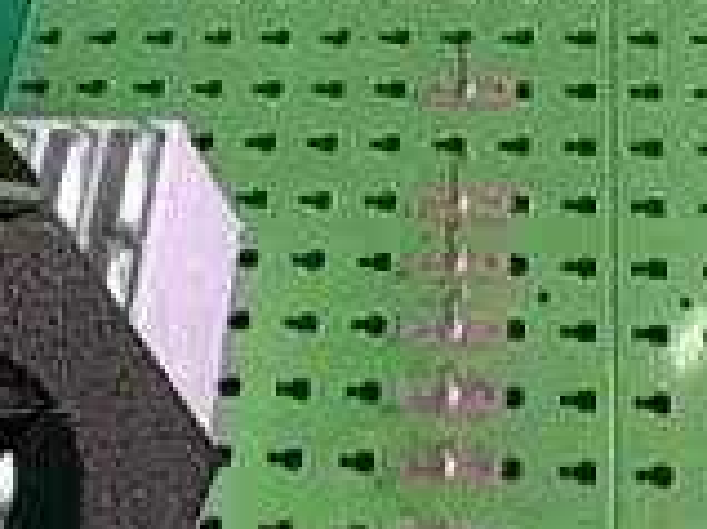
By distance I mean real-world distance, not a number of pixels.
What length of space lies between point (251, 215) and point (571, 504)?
0.318 meters

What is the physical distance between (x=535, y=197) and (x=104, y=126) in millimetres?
307

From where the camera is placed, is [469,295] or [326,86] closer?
[469,295]

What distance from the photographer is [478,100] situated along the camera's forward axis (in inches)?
29.46

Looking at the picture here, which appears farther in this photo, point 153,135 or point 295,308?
point 295,308

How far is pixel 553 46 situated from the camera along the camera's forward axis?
0.759 meters

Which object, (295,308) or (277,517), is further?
(295,308)

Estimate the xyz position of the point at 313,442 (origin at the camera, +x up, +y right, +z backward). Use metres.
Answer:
(-0.122, -0.027, -0.658)

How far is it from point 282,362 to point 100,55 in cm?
32.0

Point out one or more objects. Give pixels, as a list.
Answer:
- nut [108, 513]

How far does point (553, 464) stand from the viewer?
0.627m

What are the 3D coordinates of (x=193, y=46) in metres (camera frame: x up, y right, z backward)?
(0.179, -0.131, -0.809)

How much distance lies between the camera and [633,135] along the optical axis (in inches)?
28.22

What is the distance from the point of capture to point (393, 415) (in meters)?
0.658

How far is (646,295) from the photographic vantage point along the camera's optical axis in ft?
2.180

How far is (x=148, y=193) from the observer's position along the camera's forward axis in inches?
22.55

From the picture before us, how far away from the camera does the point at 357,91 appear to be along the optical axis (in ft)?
2.521

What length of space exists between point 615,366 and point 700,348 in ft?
0.195
